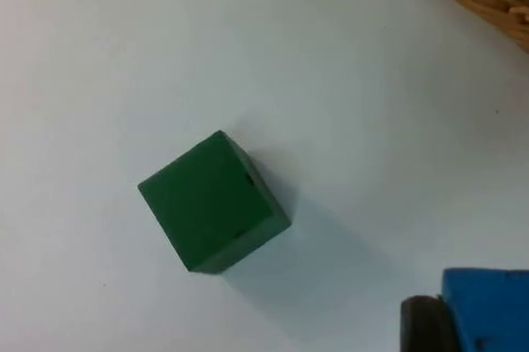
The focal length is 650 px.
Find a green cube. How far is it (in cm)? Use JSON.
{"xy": [212, 205], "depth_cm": 30.8}
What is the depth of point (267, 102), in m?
0.36
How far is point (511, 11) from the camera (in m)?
0.29
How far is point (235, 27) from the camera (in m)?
0.38
